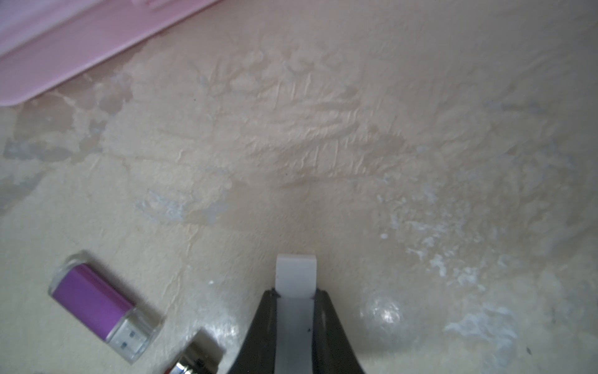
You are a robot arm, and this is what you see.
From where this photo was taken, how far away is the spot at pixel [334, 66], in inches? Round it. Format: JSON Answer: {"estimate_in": 4}
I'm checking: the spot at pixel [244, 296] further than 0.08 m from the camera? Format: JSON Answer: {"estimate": true}
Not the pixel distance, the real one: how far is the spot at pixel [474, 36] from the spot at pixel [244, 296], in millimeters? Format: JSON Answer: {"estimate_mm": 156}
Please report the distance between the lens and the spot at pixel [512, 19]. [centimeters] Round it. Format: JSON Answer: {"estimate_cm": 10}
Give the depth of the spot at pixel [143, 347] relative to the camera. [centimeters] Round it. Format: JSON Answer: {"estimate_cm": 10}
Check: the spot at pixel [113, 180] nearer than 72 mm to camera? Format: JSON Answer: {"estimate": false}
